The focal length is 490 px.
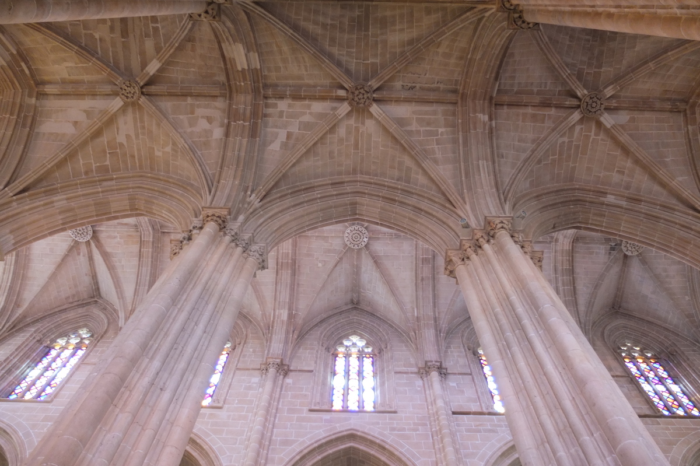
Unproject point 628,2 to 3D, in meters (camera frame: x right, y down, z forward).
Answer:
(2.96, -2.46, 5.17)

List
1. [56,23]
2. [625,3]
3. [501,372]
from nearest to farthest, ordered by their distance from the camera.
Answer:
[625,3] → [501,372] → [56,23]

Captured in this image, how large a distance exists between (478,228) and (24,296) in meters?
13.6

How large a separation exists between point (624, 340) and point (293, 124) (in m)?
11.8

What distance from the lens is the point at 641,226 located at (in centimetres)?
1107

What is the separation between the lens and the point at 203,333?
7.36 metres

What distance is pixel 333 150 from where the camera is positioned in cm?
1220

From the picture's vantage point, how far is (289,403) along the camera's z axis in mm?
12336

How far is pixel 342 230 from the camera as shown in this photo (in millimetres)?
15203

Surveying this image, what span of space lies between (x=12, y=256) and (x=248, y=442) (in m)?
9.69

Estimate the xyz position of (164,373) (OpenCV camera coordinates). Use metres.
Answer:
(-2.43, 1.85, 6.39)

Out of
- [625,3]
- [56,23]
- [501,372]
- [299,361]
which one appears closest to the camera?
[625,3]

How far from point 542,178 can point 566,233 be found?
3.91m

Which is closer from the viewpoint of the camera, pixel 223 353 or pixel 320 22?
pixel 320 22

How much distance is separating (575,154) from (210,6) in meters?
9.07

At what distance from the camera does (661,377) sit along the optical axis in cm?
1350

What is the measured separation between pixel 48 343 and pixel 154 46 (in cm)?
924

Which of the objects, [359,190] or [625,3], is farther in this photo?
[359,190]

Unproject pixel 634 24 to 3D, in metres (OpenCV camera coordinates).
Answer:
(3.14, -2.30, 5.37)

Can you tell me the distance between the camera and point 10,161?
35.7 ft

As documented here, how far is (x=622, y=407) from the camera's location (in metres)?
5.40

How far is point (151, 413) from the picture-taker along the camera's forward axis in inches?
233
